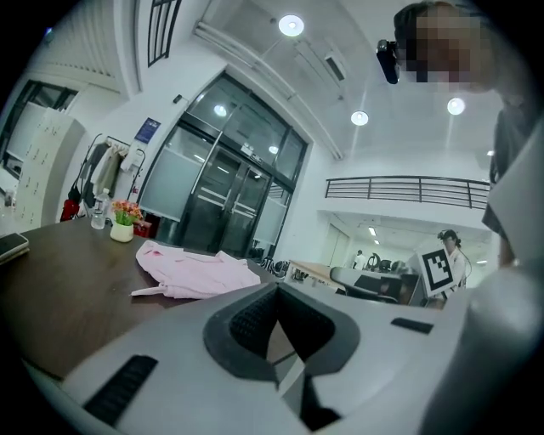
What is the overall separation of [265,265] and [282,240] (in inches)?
35.89

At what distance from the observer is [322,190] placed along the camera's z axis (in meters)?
4.535

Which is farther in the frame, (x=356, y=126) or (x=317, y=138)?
(x=317, y=138)

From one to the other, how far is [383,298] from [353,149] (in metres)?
5.712

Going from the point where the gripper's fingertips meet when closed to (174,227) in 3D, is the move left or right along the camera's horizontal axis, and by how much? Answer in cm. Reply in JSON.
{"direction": "left", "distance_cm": 201.0}

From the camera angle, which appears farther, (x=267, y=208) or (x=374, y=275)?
(x=267, y=208)

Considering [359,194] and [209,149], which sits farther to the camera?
[359,194]

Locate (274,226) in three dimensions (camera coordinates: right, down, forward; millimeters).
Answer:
(7, 212, 3796)

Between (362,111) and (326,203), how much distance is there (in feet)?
10.091

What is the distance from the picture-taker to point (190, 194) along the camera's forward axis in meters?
2.233

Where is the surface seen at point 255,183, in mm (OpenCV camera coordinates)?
(-487, -917, 3161)

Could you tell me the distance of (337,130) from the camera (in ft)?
12.209

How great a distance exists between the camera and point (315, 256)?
4750mm

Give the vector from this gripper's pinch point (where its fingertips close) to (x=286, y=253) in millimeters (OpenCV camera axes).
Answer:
(325, 963, 3611)

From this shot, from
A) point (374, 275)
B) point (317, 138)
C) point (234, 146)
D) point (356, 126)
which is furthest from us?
point (317, 138)

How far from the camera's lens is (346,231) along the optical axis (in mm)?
6225

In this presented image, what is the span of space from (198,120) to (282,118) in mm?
2555

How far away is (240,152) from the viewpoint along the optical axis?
2729 millimetres

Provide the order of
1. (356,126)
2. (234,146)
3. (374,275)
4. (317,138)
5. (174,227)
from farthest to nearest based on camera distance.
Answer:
(317,138)
(356,126)
(234,146)
(174,227)
(374,275)

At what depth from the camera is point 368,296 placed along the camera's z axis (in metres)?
0.150

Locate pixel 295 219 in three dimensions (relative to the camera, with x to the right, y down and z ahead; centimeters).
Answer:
(61.5, 1.0, 380.3)

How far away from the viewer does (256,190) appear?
3212 mm

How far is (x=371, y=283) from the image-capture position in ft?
0.503

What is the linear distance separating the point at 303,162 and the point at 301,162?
101 millimetres

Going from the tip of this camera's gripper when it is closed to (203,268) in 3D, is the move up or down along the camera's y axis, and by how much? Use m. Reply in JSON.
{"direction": "down", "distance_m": 0.171}

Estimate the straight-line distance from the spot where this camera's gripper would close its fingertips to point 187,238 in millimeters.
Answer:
2867

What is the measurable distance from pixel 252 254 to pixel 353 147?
5.297m
